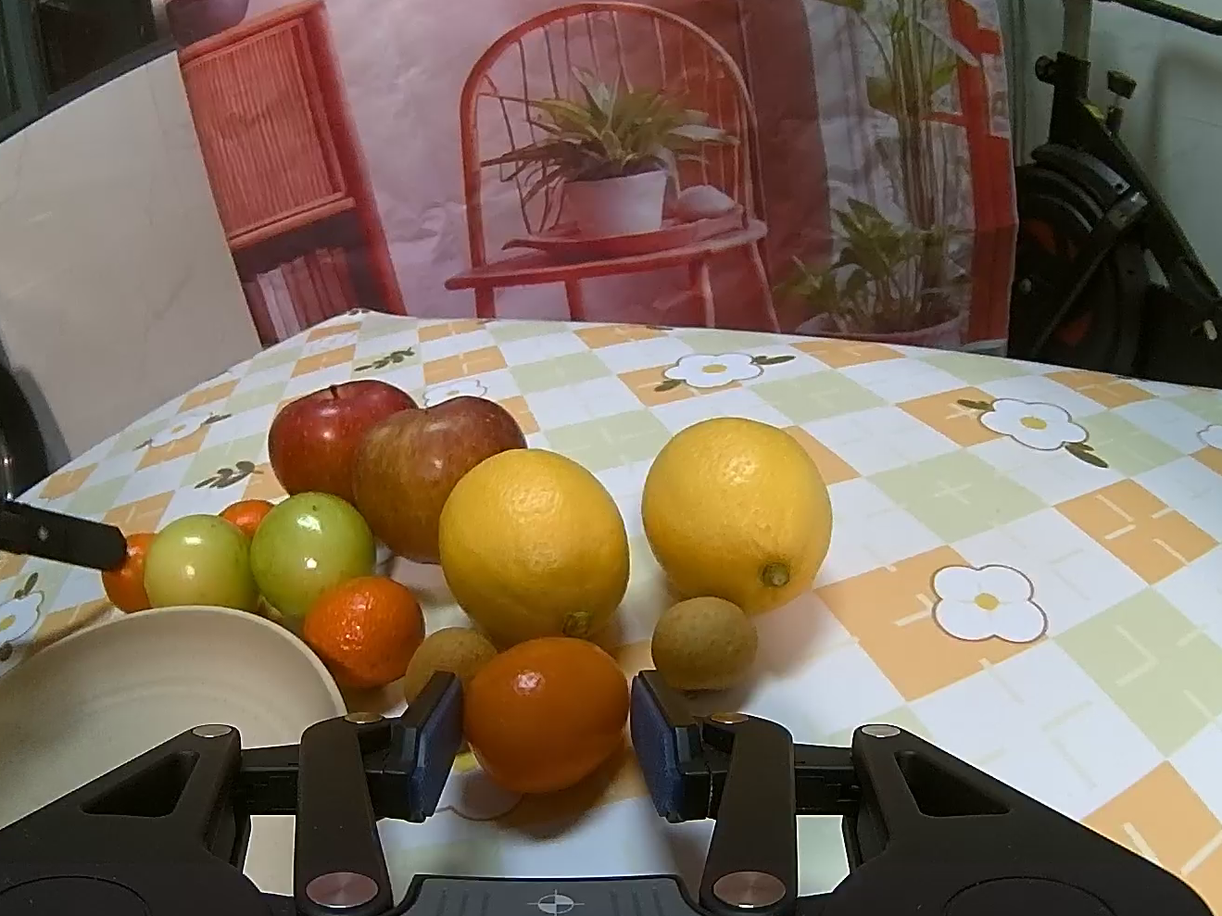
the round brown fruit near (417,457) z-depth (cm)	23.1
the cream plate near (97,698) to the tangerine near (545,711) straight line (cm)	18.4
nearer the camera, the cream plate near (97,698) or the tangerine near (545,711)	tangerine
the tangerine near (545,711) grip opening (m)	0.035
